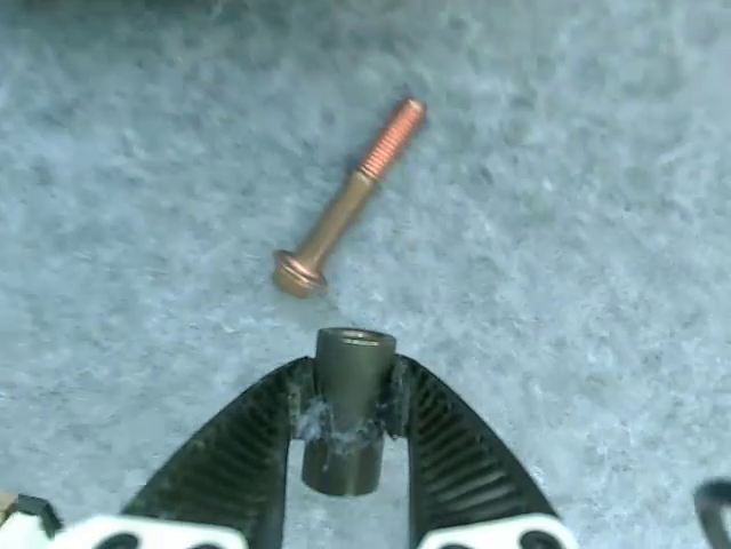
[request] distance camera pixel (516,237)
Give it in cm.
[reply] I'd estimate 17.8 cm.
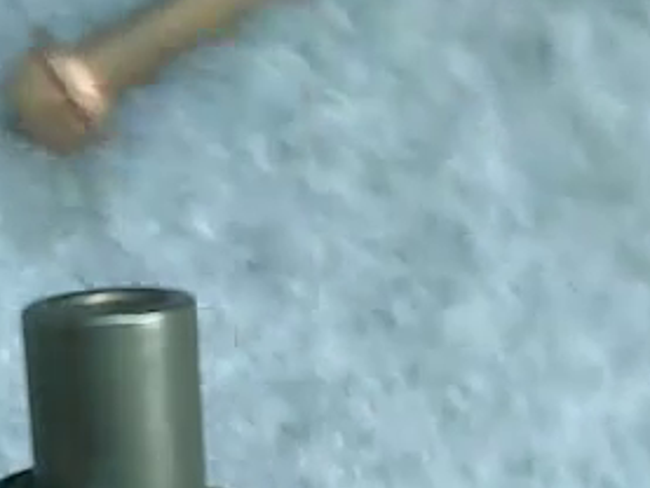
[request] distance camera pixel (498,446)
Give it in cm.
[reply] I'd estimate 18.2 cm.
